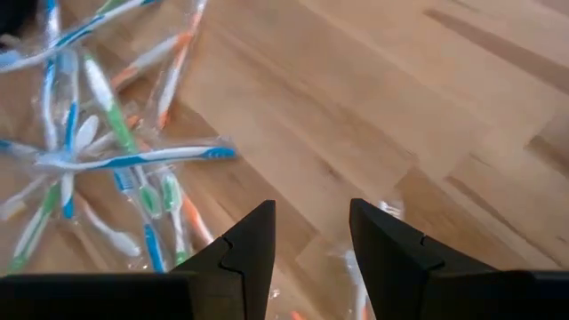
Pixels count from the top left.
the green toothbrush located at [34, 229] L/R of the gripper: Left.
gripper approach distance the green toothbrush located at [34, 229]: 14.9 cm.
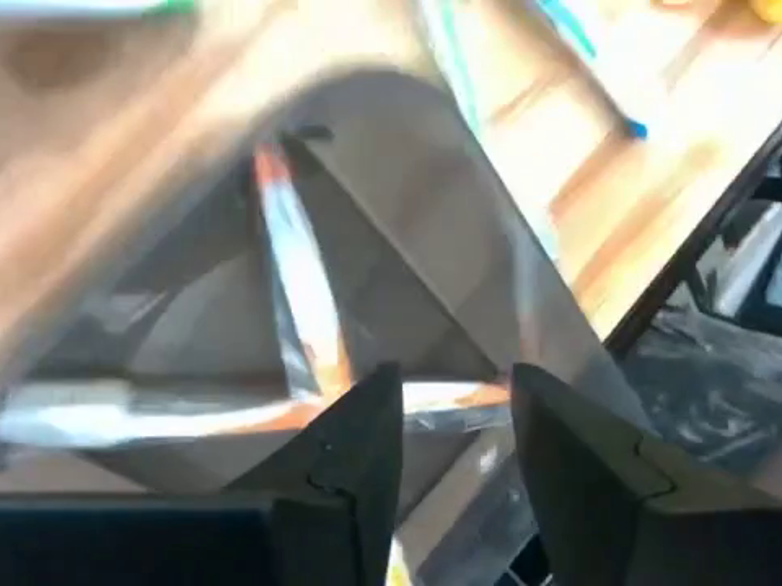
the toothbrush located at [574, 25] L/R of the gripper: Right.
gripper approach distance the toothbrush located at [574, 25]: 13.3 cm.
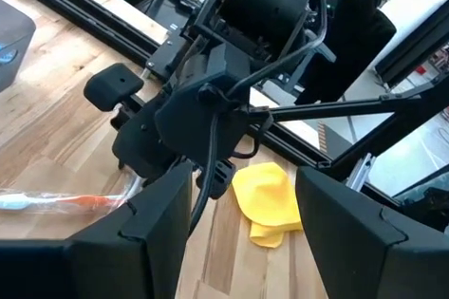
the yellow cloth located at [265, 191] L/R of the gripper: Right.
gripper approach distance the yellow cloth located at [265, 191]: 31.0 cm.
